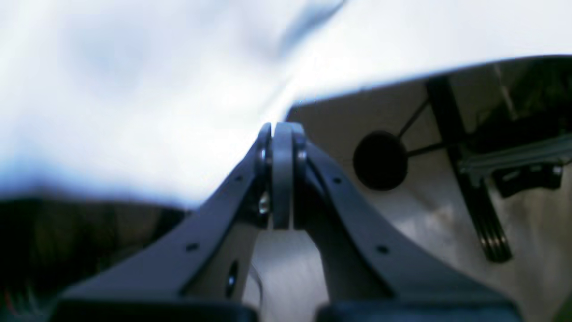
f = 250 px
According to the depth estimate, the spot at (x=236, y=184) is 8 cm from the camera.
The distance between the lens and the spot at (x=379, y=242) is 6 cm.
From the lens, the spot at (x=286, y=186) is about 9 cm away.
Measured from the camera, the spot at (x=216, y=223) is 7 cm away.
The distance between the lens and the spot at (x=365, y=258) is 5 cm.
